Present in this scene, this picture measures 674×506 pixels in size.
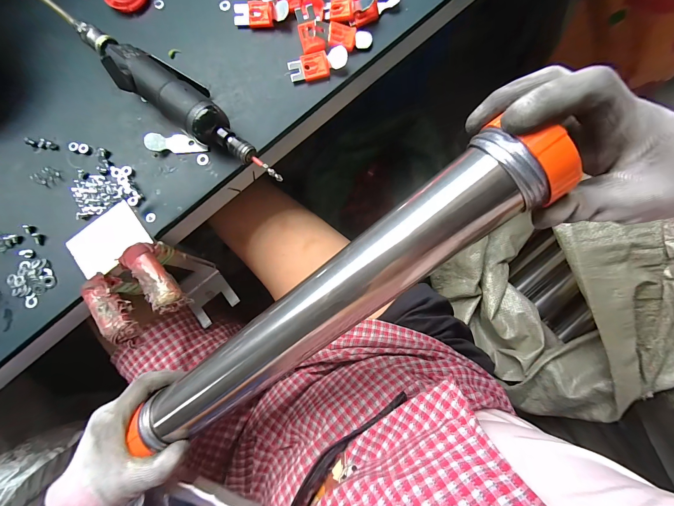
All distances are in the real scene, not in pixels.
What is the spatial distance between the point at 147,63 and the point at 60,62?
0.14 meters

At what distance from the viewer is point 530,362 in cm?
49.8

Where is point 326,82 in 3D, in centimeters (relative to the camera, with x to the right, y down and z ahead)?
(-1.1, -18.7, 31.3)

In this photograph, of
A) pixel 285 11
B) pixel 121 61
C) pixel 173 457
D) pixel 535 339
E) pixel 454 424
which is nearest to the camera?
pixel 454 424

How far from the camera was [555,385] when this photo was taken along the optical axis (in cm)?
47.5

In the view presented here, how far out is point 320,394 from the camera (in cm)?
32.4

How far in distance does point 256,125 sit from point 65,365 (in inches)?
20.54

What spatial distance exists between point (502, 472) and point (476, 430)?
2.9 centimetres

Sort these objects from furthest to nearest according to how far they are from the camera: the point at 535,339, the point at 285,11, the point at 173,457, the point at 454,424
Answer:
the point at 535,339 > the point at 285,11 > the point at 173,457 > the point at 454,424

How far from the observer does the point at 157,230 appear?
0.976 ft

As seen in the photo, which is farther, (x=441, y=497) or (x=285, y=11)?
(x=285, y=11)

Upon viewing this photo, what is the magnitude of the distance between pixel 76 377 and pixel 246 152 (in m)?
0.53

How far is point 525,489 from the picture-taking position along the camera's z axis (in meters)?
0.16

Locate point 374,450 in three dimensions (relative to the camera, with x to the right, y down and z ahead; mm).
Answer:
(34, 178, 257)

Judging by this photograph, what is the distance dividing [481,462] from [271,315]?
17.5cm

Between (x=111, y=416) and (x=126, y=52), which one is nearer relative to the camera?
(x=111, y=416)

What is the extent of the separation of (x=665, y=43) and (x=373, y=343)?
3.068 feet

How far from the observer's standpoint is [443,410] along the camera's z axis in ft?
0.76

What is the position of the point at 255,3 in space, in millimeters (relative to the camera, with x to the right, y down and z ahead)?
(-90, -275, 314)

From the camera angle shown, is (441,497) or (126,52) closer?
(441,497)

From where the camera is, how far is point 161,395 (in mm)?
265

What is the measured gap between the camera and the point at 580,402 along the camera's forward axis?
455 mm

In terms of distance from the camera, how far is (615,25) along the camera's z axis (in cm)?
61.9
